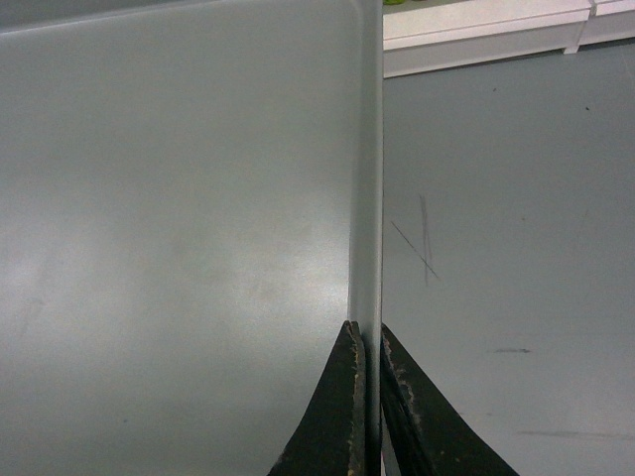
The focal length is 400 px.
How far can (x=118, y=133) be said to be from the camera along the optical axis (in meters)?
0.152

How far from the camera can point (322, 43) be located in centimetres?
15.1

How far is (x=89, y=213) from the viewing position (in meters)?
0.138

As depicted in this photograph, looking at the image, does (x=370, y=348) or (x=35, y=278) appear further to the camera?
(x=35, y=278)

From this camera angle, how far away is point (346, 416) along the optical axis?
0.222ft

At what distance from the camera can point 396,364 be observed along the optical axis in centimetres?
8.1

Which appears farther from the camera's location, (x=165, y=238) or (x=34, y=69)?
(x=34, y=69)

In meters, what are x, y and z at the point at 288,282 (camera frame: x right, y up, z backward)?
(-0.011, -0.011, -0.115)

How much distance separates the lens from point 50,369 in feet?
0.394

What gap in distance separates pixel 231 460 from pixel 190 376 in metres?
0.025

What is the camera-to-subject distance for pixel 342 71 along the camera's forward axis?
0.470ft

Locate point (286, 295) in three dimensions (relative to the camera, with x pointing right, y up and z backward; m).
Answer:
(-0.012, -0.014, -0.113)

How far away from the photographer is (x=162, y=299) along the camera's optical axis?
0.393 ft

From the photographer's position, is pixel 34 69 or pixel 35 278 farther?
pixel 34 69

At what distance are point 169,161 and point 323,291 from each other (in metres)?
0.077

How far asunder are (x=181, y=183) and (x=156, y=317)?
0.153 feet

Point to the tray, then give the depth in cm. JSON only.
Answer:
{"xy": [180, 198], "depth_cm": 13.4}
